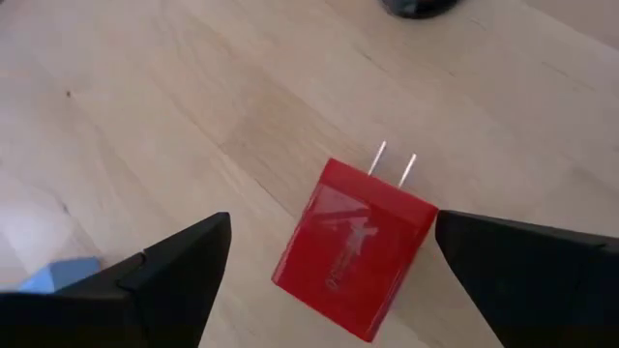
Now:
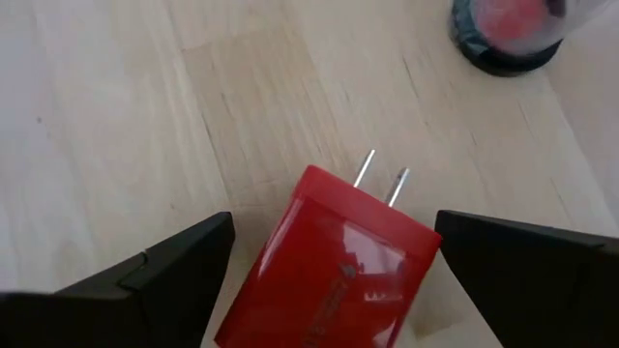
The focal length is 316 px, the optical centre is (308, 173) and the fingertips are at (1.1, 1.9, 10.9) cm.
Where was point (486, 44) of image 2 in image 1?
[414, 2]
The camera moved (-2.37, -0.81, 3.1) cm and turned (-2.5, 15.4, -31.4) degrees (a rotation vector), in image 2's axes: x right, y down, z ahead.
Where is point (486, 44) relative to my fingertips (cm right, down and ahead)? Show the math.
Match in image 1: (414, 2)
Lens distortion: small
With the camera's turn undone = (414, 2) rotated by (2.5, -15.4, 31.4) degrees = (401, 54)
Disparity in x = 401 - 486 = -85 px
Pixels from centre = 401 - 308 = 93 px
Depth = (focal length * move right - pixels from centre * move ahead) / disparity = (316 * (-2.37) - 93 * 3.1) / (-85) = (-748.92 - 288.3) / (-85) = -1037.22 / (-85) = 12.2 cm
Right of the camera = (x - centre x) * depth / focal length = (486 - 308) * 12.2 / 316 = 6.9 cm
Down from the camera = (y - centre y) * depth / focal length = (44 - 173) * 12.2 / 316 = -5.0 cm
Offset = (right, down, depth) - fingertips = (6.9, -5.0, 12.2) - (1.1, 1.9, 10.9) = (5.8, -6.9, 1.3) cm
Between the fingers? no
